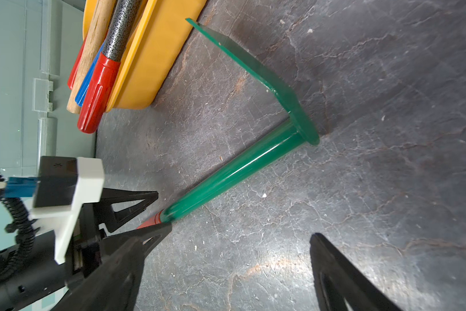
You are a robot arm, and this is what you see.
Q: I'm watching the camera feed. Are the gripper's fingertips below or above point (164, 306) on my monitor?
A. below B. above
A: B
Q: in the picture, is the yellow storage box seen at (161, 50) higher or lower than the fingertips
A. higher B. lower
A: A
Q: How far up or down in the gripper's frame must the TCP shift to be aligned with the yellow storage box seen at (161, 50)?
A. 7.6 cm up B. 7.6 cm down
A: A
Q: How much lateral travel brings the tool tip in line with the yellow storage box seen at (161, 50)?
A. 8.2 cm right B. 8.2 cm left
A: B
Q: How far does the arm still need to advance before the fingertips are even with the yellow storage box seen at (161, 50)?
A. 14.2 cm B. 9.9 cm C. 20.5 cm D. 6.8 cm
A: C
